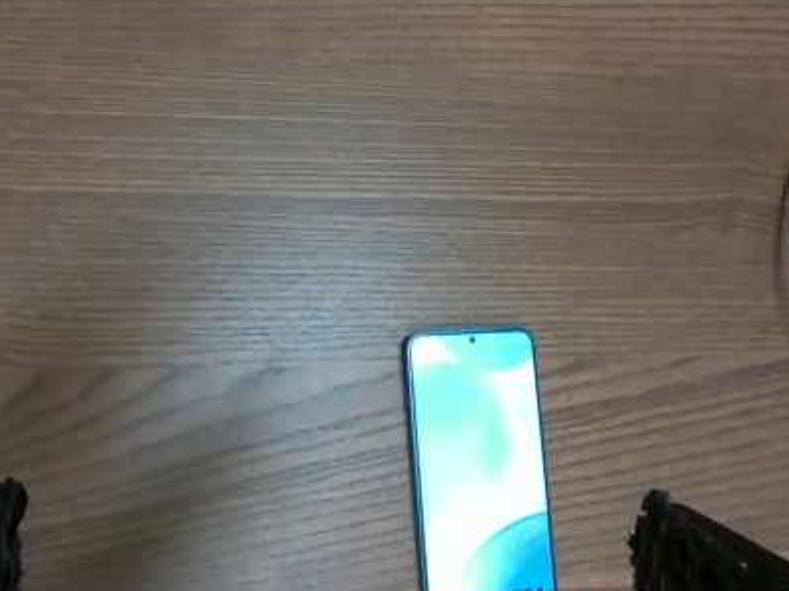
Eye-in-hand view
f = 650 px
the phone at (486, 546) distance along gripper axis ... 18.1 cm.
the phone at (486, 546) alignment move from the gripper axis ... Right by 8.0 cm, down by 19.6 cm.
